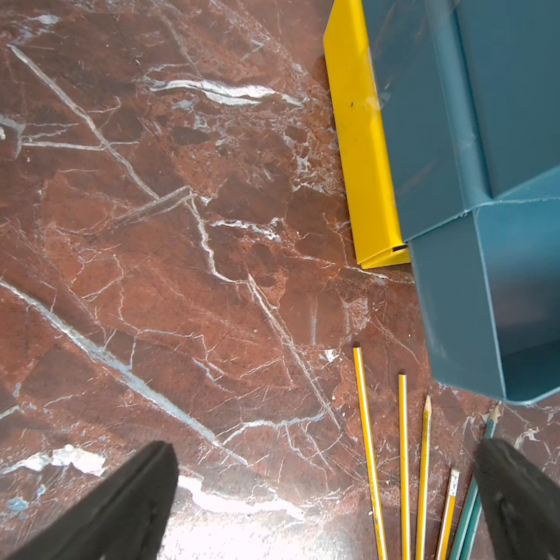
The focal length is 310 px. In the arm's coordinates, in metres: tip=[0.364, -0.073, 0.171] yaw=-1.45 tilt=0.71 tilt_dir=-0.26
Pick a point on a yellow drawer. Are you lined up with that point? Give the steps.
Yellow drawer: at (359, 169)
Where the gripper would land if lowered vertically: (262, 384)
Error right in the picture ≈ 0.065 m
Error up in the picture ≈ 0.156 m
Picture right, in the arm's axes = (cos(yaw), sin(yaw)) = (cos(-1.45), sin(-1.45)) = (0.121, -0.993)
Picture up, in the arm's axes = (-sin(yaw), cos(yaw)) = (0.993, 0.121)
Move = error right × picture right + error up × picture up = 0.065 × (0.121, -0.993) + 0.156 × (0.993, 0.121) = (0.163, -0.046) m
Target = tip + move = (0.364, -0.073) + (0.163, -0.046) = (0.527, -0.119) m
Length of the move = √(0.163² + (-0.046)²) = 0.169 m
Lined up (within 0.02 m)? 0.169 ≥ 0.02, so no
